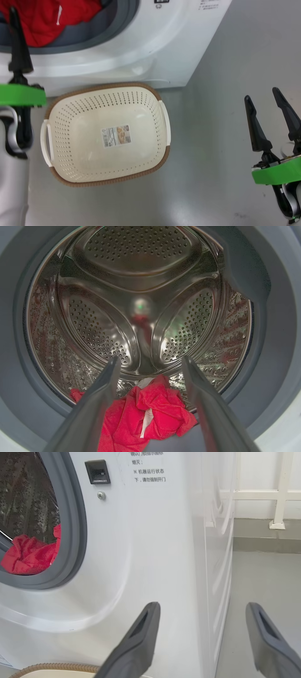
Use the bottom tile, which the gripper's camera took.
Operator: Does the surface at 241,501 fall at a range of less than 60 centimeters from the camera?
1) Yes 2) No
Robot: 2
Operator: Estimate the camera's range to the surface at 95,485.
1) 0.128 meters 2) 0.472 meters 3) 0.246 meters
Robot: 3
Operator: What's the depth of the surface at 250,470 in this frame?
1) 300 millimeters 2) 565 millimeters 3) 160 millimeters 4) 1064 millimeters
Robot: 4
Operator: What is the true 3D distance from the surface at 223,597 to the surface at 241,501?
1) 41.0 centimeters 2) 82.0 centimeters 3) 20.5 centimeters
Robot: 2
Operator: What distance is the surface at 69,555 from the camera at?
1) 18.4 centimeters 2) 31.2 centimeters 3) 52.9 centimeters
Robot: 2
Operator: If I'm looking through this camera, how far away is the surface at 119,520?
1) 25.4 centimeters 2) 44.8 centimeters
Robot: 1
